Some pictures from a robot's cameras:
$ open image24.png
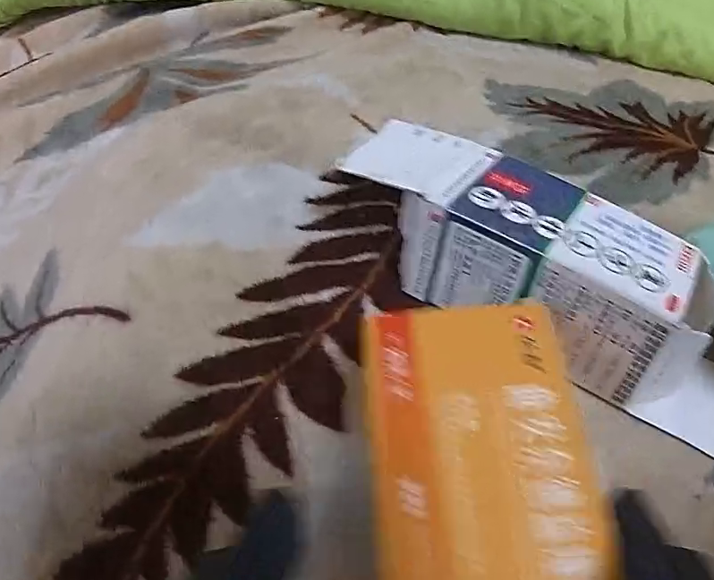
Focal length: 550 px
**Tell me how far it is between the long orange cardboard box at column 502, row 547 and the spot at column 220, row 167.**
6.0in

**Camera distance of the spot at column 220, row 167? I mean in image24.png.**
7.3in

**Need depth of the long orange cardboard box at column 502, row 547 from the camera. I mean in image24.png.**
3.4in

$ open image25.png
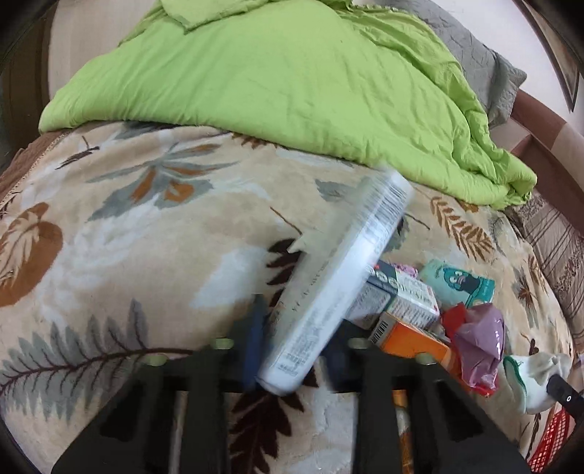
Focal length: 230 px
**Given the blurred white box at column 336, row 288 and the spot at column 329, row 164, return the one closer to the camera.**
the blurred white box at column 336, row 288

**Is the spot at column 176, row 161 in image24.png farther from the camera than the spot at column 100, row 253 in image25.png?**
yes

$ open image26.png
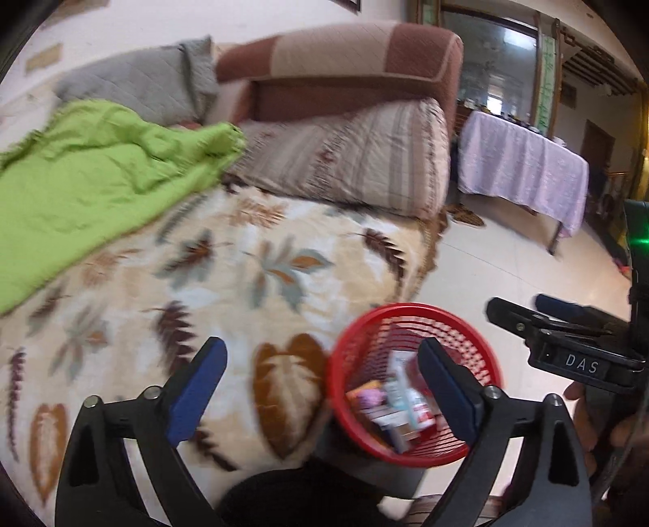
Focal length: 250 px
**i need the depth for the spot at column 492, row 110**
84.6in

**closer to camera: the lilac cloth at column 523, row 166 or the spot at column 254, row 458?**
the spot at column 254, row 458

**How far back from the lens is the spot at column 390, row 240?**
17.9in

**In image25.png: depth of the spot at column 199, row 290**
4.7in

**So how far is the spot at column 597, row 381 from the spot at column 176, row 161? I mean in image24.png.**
6.1in

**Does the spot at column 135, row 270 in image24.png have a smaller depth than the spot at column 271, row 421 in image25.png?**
no

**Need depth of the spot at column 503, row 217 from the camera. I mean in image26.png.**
63.9in

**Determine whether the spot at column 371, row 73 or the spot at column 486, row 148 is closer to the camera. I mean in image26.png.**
the spot at column 371, row 73

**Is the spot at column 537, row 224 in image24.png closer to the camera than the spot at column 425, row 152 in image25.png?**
yes

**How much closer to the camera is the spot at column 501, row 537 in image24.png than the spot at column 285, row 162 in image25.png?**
7.3in

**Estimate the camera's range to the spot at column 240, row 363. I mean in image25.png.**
2.8in

